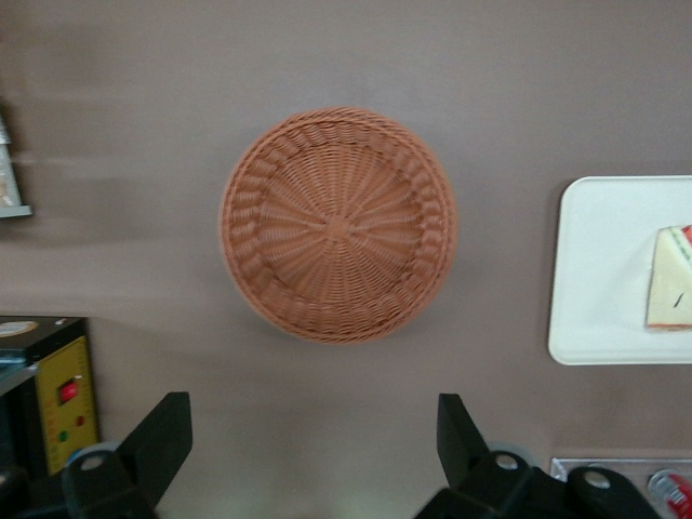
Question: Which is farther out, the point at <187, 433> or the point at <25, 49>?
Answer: The point at <25, 49>.

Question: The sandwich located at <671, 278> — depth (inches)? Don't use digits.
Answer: Twenty-two inches.

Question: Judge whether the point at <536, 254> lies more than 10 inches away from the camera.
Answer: Yes.

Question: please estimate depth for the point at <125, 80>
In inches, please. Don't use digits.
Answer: Twenty-one inches.

